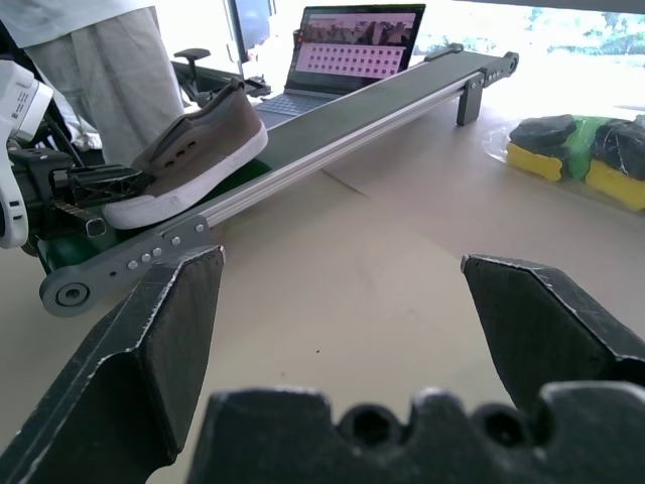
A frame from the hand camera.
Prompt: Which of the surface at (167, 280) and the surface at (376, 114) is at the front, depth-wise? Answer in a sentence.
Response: The surface at (167, 280) is closer.

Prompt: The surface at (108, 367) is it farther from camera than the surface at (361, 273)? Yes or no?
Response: No

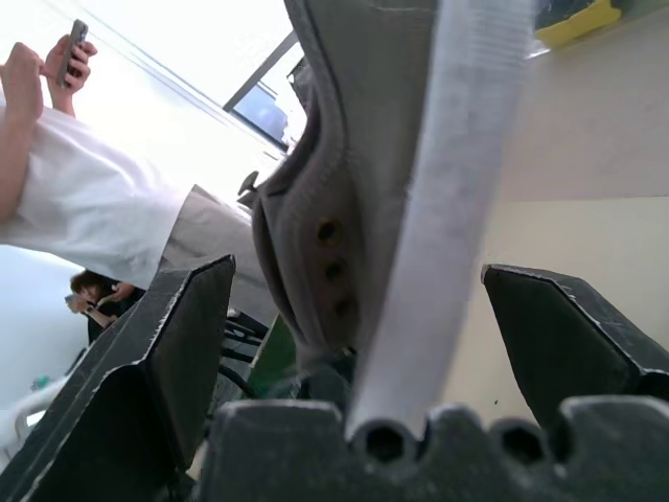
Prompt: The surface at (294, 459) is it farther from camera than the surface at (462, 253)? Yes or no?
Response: No

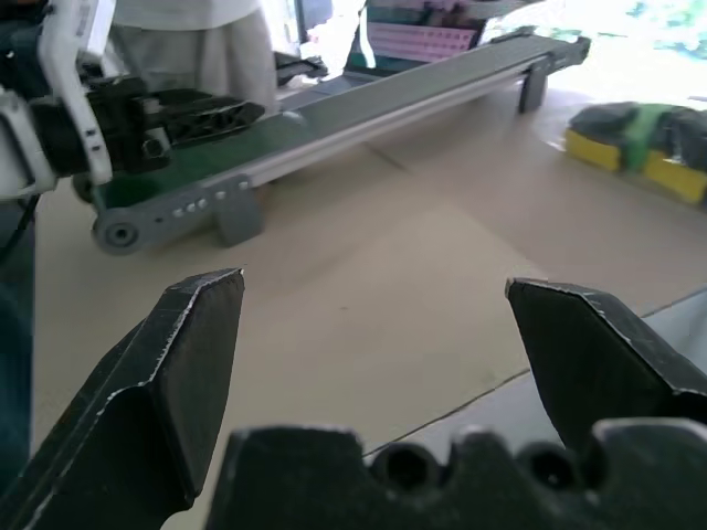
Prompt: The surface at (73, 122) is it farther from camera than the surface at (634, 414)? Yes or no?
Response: Yes

